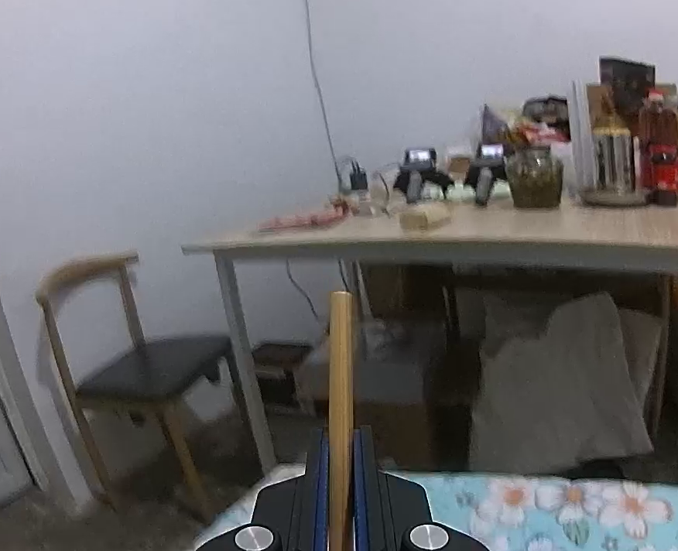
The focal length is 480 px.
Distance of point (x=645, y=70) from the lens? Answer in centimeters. Approx. 121 cm.
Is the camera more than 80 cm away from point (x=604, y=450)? Yes.
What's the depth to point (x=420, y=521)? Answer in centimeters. Approx. 8 cm.
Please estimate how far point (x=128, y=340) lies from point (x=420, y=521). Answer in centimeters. Approx. 152 cm.
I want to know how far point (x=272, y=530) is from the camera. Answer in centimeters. Approx. 7 cm.
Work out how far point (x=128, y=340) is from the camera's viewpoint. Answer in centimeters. Approx. 142 cm.
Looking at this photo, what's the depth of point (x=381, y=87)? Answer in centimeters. Approx. 213 cm.
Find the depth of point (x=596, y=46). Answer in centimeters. Approx. 155 cm.
